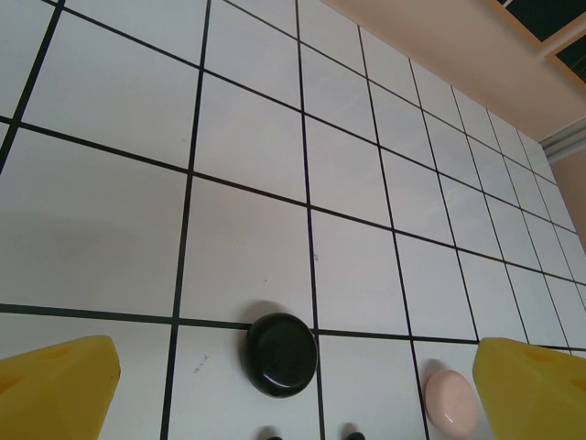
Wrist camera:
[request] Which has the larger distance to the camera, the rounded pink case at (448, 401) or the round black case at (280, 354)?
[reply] The rounded pink case
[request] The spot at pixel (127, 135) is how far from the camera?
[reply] 0.234 metres
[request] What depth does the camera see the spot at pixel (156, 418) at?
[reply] 0.182 metres
